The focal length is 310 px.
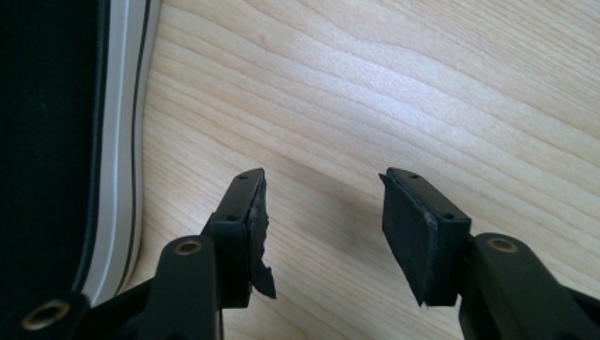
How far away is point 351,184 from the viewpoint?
0.13 metres

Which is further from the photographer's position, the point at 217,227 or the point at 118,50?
the point at 118,50

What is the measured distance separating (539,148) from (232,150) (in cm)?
13.0

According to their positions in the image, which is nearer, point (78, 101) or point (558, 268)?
point (78, 101)

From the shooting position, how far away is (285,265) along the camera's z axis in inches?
5.03

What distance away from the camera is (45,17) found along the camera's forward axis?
0.09 meters

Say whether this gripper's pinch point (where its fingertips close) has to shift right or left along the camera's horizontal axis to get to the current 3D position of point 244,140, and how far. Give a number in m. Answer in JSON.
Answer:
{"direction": "left", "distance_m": 0.032}

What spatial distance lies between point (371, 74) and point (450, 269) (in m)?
0.09

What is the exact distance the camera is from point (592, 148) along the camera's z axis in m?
0.13

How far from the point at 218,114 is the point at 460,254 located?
0.338ft

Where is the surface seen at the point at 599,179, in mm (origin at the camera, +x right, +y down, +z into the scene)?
(126, 3, 128)

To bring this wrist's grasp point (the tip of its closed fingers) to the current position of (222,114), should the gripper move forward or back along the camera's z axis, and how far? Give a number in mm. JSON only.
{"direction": "forward", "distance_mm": 19}

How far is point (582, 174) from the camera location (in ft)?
0.42

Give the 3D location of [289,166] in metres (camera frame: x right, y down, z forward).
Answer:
(-0.004, -0.002, 0.129)

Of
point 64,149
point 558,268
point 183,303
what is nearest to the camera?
point 183,303

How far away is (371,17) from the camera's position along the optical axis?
132 millimetres

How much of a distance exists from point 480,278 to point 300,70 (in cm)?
10.2

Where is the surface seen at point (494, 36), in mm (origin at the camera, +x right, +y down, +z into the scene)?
(85, -58, 131)

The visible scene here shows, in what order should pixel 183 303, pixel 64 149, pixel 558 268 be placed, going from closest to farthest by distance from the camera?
1. pixel 183 303
2. pixel 64 149
3. pixel 558 268

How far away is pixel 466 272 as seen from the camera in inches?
2.76

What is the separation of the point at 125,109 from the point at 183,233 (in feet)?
0.18

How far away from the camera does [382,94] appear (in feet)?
0.43

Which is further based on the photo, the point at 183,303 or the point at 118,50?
the point at 118,50

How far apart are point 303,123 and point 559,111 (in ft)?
0.36

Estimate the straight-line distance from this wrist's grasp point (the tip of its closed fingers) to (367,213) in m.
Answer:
0.03

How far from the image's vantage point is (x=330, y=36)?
0.13 metres

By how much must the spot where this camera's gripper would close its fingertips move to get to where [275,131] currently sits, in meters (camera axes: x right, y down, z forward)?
(-0.019, -0.025, 0.018)
